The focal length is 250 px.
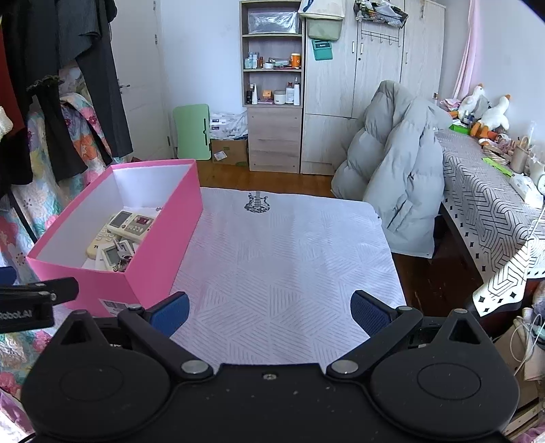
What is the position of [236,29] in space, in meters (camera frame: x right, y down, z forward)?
(-0.276, -1.811, 1.647)

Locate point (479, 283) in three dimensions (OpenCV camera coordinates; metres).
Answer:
(0.592, 0.128, 0.524)

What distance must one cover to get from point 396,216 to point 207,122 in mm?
2022

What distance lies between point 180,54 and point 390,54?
5.984 feet

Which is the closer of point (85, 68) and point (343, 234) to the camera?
point (343, 234)

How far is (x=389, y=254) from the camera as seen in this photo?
408 mm

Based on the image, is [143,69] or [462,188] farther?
[143,69]

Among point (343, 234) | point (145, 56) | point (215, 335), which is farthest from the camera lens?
point (145, 56)

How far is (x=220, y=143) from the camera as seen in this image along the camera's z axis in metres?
2.214

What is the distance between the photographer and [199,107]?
7.047 feet

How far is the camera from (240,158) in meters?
2.248

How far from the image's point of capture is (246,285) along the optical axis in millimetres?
358

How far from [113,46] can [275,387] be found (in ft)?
6.812

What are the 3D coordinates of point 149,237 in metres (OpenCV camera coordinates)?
(-0.144, -0.001, 0.282)

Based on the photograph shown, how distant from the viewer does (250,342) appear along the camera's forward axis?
0.950 feet

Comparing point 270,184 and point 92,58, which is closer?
point 92,58

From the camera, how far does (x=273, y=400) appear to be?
47 mm

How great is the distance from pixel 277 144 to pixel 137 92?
1270 mm

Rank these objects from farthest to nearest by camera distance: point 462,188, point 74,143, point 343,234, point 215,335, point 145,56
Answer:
point 145,56 → point 74,143 → point 462,188 → point 343,234 → point 215,335

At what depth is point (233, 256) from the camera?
1.324 ft

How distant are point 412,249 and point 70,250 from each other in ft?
3.625

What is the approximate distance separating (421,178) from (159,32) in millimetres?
2463

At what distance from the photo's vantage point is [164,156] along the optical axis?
2.268 m
